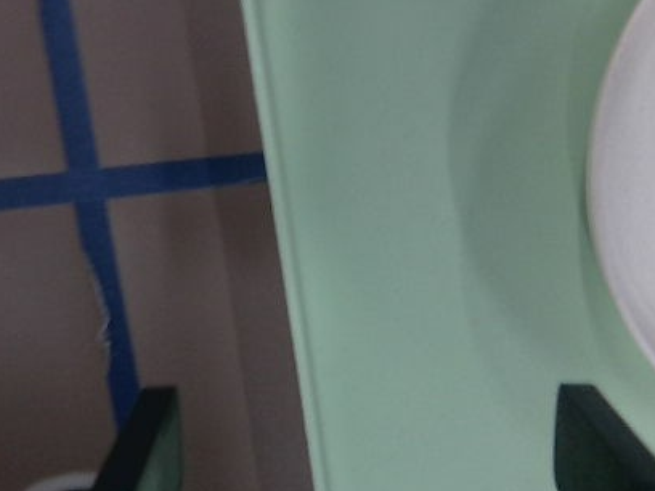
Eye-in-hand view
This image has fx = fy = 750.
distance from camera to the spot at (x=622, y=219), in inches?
Approximately 10.5 in.
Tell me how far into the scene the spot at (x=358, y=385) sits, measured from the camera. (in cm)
Approximately 25.8 cm.
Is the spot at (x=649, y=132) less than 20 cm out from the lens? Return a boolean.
False
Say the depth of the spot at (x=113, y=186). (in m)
Approximately 0.234 m.
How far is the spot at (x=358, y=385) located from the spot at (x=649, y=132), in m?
Approximately 0.134 m.
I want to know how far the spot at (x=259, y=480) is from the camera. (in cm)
Approximately 25.6 cm.
